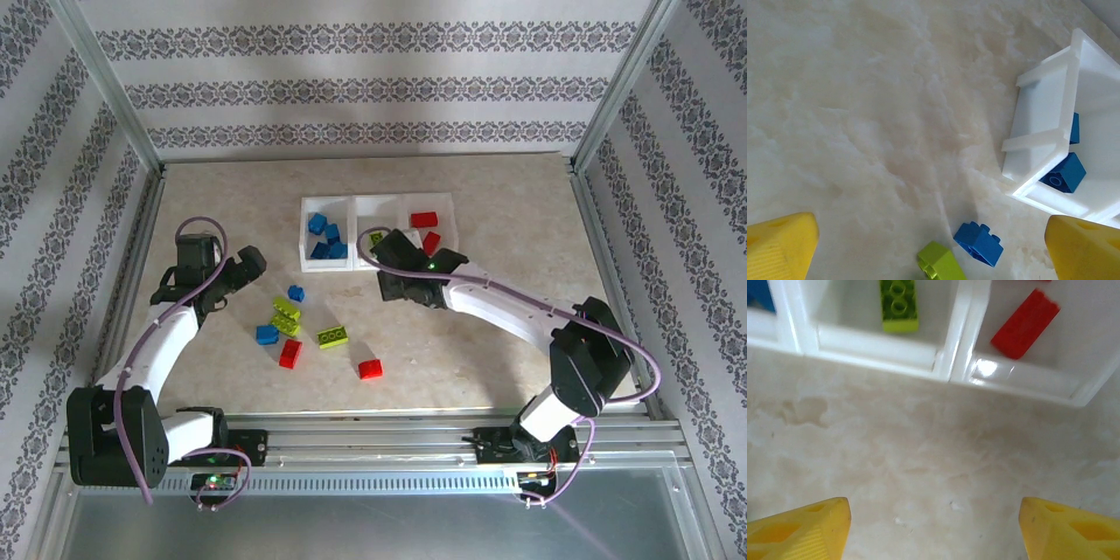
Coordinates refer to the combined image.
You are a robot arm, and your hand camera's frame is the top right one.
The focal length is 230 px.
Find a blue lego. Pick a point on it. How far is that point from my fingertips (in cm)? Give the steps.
Where the fingertips would meet: pixel (931, 225), depth ≈ 9.4 cm
Blue lego: pixel (979, 243), depth ≈ 19.9 cm
Forward = object depth - fingertip depth = 19.9 - 9.4 = 10.5 cm
Right of the fingertips ≈ 4.2 cm
Down from the fingertips ≈ 5.4 cm
Straight-line distance = sqrt(forward^2 + right^2 + down^2) = sqrt(10.5^2 + 4.2^2 + 5.4^2) = 12.5 cm
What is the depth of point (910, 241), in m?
0.204
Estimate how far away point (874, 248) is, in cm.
19.0
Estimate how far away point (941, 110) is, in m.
0.241
